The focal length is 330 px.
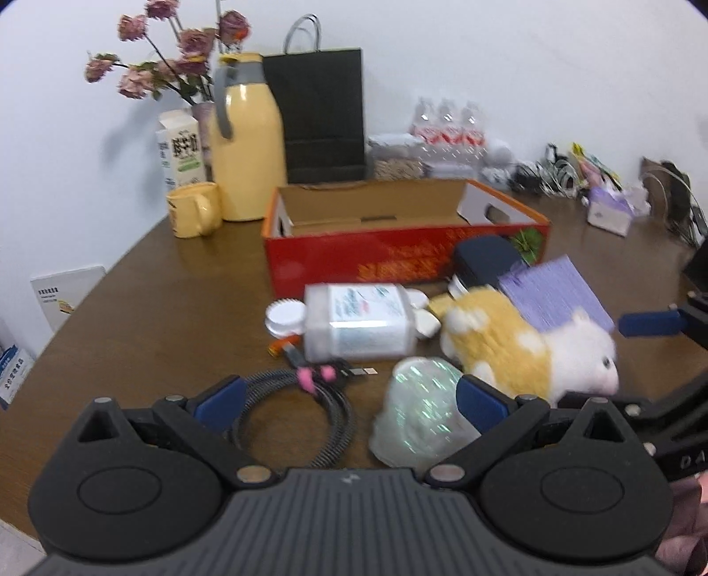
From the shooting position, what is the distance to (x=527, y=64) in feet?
2.12

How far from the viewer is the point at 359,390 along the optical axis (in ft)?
0.77

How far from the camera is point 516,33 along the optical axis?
59.5 cm

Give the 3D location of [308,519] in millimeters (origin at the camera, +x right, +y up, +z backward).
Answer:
(-7, -38, -47)

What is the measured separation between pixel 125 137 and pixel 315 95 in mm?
530

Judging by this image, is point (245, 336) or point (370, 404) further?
point (245, 336)

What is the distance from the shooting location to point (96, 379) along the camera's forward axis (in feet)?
0.77

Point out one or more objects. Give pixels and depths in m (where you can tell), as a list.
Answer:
- shiny crumpled plastic bag (421,411)
- dark blue case (481,256): 0.296 m
- open red cardboard box (399,256): 0.326 m
- coiled black cable (300,407)
- yellow thermos (248,145): 0.503 m
- purple cloth (554,289): 0.265 m

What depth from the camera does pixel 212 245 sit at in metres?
0.48

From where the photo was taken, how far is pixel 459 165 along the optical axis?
0.69m

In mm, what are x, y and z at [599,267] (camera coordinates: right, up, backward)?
(370, 43, -392)

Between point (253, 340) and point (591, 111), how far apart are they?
1123 mm

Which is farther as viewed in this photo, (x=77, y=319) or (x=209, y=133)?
(x=209, y=133)

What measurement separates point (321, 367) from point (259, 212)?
1.358 ft

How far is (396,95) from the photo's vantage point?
694mm

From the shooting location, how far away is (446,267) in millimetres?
345

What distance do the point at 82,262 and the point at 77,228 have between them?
119 millimetres

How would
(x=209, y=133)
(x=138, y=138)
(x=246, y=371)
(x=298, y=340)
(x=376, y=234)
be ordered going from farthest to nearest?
(x=138, y=138)
(x=209, y=133)
(x=376, y=234)
(x=298, y=340)
(x=246, y=371)
